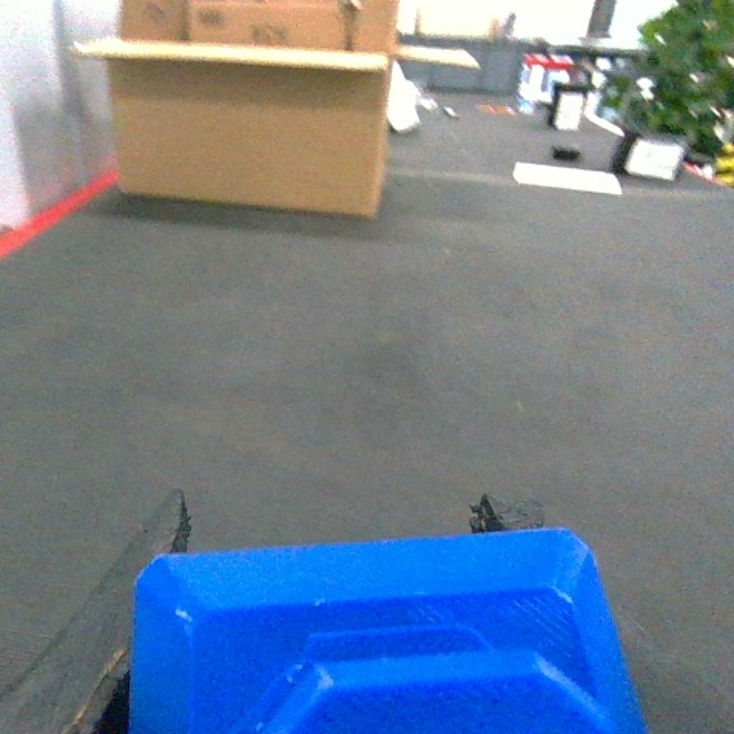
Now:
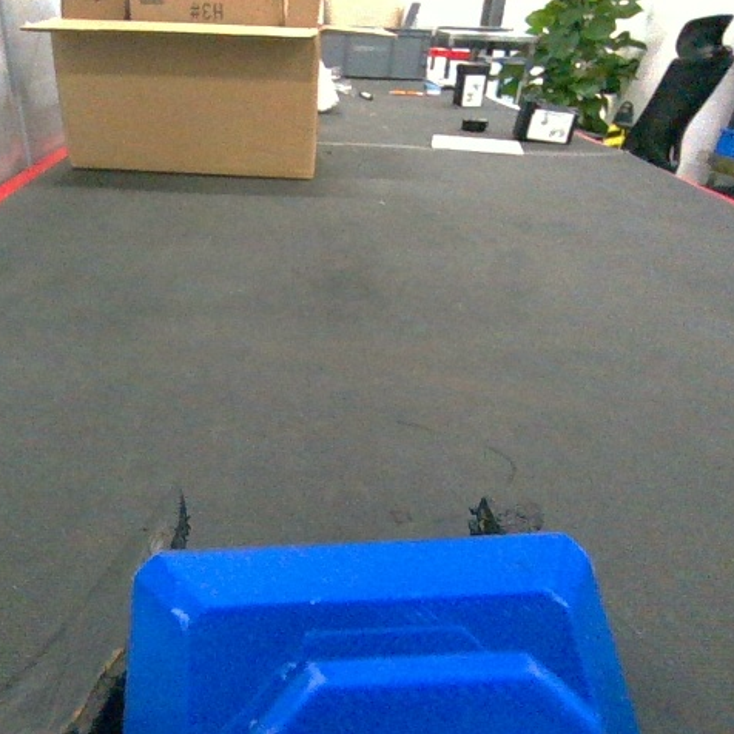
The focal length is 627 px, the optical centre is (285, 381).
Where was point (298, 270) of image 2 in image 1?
[335, 342]
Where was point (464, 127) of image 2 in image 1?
[556, 155]
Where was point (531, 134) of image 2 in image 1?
[631, 168]
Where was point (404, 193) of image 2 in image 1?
[474, 241]
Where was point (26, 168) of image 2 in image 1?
[76, 193]
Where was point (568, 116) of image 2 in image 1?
[676, 149]
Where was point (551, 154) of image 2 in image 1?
[652, 195]
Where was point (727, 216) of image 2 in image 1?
out of view
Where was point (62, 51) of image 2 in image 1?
[115, 77]
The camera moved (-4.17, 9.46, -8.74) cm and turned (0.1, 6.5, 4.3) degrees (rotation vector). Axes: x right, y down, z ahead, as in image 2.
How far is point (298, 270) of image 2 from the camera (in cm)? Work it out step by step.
Match in image 1: (335, 342)
Lens distortion: small
Without the rotation = (335, 342) rotated by (-0.1, -6.5, -4.3) degrees = (261, 342)
Parallax in y = 342 - 270 = 72 px
Pixels from centre = 342 - 381 = -39 px
Depth = (focal length * move down - pixels from centre * move ahead) / parallax = (627 * 9.46 - (-39) * (-8.74)) / 72 = (5931.42 - 340.86) / 72 = 5590.56 / 72 = 77.6 cm
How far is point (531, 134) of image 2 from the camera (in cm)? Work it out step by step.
Match in image 1: (631, 168)
Lens distortion: small
Without the rotation = (631, 168) rotated by (-0.1, -6.5, -4.3) degrees = (528, 159)
Parallax in y = 159 - 134 = 25 px
Pixels from centre = 159 - 381 = -222 px
Depth = (focal length * move down - pixels from centre * move ahead) / parallax = (627 * 9.46 - (-222) * (-8.74)) / 25 = (5931.42 - 1940.28) / 25 = 3991.14 / 25 = 159.6 cm
